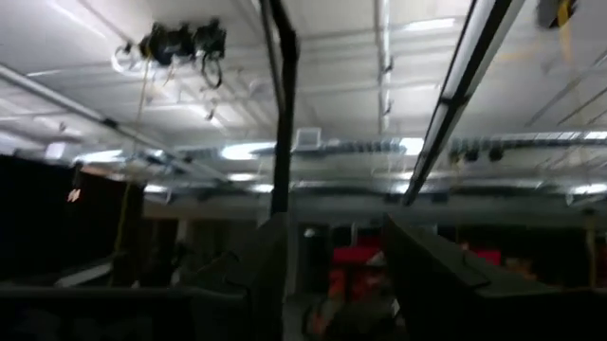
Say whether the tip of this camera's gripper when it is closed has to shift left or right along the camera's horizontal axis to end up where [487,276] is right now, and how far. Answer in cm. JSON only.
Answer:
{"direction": "right", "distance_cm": 2.7}

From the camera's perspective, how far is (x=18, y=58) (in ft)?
9.884

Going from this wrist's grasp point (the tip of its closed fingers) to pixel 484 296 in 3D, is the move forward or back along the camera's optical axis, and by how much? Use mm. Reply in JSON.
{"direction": "back", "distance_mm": 55}

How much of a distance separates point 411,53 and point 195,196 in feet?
14.481

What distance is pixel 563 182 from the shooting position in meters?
4.656

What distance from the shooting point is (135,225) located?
7.707 feet

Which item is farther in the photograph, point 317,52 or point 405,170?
point 405,170

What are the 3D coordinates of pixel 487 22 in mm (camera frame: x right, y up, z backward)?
(838, 688, -1393)

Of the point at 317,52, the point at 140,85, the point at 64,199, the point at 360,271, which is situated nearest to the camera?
the point at 64,199

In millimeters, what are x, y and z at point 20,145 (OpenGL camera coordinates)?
(-4012, 381, -4290)

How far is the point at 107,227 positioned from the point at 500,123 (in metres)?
4.349

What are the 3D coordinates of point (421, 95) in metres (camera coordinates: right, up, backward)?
(1.327, 0.879, -3.481)

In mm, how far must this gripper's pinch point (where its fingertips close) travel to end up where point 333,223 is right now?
5345

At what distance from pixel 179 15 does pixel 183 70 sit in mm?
703

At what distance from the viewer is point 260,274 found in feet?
0.216

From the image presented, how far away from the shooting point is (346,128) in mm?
4320

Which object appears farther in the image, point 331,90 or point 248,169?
point 248,169

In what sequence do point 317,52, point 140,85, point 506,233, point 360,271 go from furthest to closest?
point 506,233, point 140,85, point 317,52, point 360,271

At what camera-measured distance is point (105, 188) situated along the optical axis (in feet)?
7.380

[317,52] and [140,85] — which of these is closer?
[317,52]

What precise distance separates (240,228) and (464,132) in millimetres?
3829

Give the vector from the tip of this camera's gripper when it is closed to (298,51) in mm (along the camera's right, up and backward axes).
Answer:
(-29, 355, -743)

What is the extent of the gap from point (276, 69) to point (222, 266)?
74.4cm

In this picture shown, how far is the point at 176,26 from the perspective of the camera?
265.1 centimetres

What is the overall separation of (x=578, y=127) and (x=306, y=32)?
141.13 inches

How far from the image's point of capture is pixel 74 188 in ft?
6.817

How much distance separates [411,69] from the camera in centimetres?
305.7
